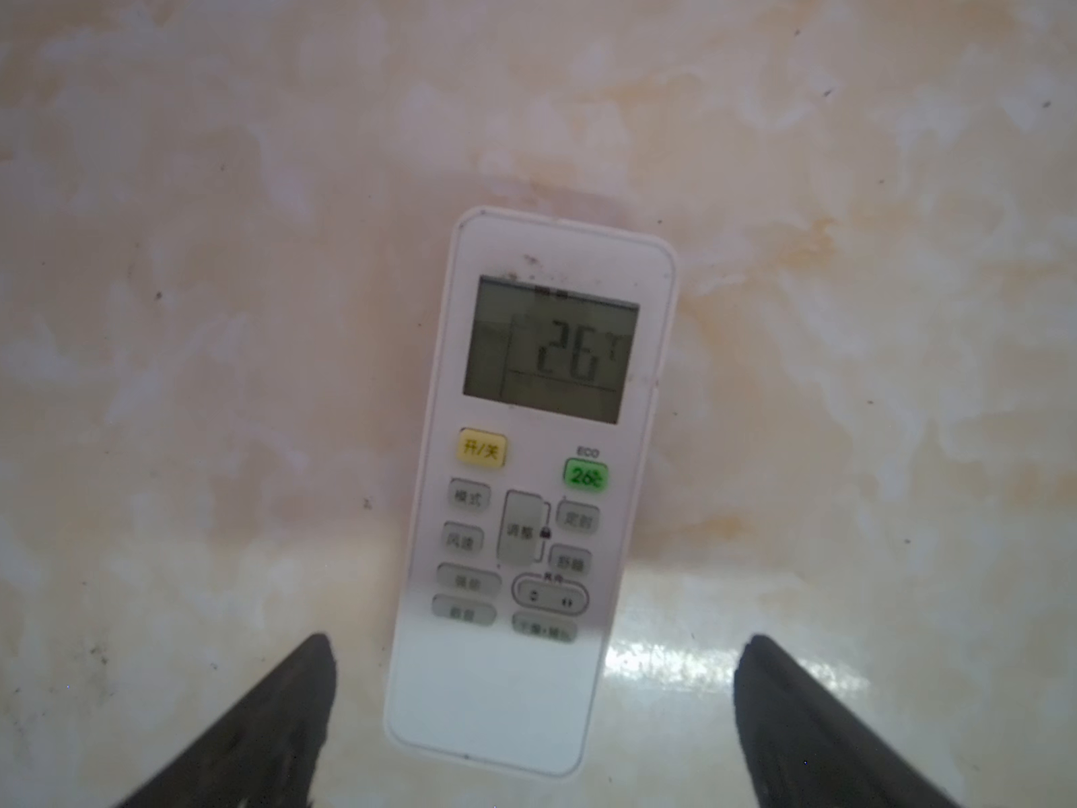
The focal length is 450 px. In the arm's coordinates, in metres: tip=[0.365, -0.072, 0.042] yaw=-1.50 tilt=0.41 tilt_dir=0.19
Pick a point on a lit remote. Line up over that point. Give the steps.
Lit remote: pixel (535, 490)
Where the gripper would land: (534, 612)
Gap right in the picture ≈ 0.001 m
Gap up in the picture ≈ 0.029 m
Picture right, in the arm's axes = (cos(yaw), sin(yaw)) = (cos(-1.50), sin(-1.50)) = (0.071, -0.997)
Picture up, in the arm's axes = (-sin(yaw), cos(yaw)) = (0.997, 0.071)
Move = gap right * picture right + gap up * picture up = 0.001 * (0.071, -0.997) + 0.029 * (0.997, 0.071) = (0.029, 0.001) m
Goal = tip + move = (0.365, -0.072) + (0.029, 0.001) = (0.394, -0.071) m
Distance to move = sqrt(0.029^2 + 0.001^2) = 0.029 m
Lined up before moving (within 0.02 m)? 0.029 >= 0.02, so no
